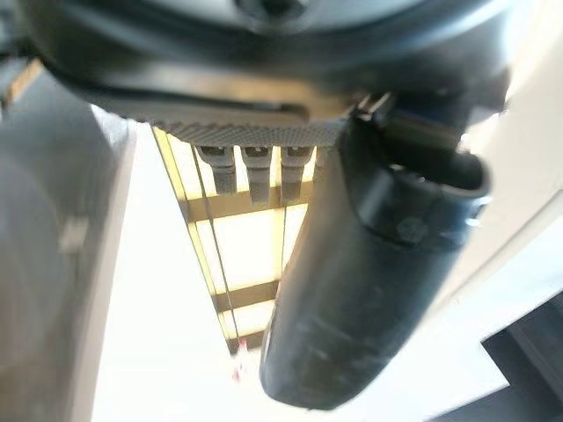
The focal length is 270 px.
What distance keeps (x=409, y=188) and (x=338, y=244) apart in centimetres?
1.8

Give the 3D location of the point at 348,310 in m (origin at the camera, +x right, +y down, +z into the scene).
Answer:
(0.013, 0.021, 0.063)

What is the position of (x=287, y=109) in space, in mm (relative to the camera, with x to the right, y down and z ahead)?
(-1, -22, 53)

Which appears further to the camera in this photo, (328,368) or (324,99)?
(328,368)

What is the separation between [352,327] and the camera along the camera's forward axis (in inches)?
2.57

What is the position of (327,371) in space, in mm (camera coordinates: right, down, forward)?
(9, 41, 74)

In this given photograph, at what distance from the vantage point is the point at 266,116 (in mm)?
56

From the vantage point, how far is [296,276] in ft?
0.23

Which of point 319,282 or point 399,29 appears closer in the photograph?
point 399,29

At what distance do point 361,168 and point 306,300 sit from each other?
3.5cm

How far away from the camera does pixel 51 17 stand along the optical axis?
0.133 feet

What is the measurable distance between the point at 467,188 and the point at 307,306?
0.04 meters

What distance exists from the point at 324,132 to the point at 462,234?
0.04 m

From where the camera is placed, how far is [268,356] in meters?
0.09

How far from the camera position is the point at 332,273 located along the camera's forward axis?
6.0 cm

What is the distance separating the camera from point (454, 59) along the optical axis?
4.4 centimetres

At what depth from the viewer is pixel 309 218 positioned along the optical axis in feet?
0.21

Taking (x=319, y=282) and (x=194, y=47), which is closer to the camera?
(x=194, y=47)

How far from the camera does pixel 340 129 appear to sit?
0.200 feet

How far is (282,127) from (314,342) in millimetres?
56

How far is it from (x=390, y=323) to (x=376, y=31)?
0.193 feet
